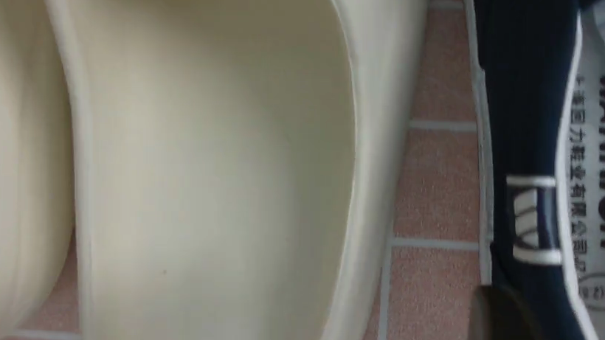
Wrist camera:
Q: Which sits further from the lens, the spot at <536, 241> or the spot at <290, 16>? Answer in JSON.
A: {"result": "spot at <290, 16>"}
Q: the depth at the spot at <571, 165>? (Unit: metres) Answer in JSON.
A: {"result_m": 0.223}
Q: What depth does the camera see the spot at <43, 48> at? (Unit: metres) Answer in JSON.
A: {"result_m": 0.210}
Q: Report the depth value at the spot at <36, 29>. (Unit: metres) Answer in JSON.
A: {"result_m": 0.208}
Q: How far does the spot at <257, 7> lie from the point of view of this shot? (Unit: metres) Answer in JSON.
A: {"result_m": 0.218}
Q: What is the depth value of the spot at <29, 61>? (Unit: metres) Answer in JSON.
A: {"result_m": 0.206}
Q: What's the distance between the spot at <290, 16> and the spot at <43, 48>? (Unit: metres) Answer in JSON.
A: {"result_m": 0.077}
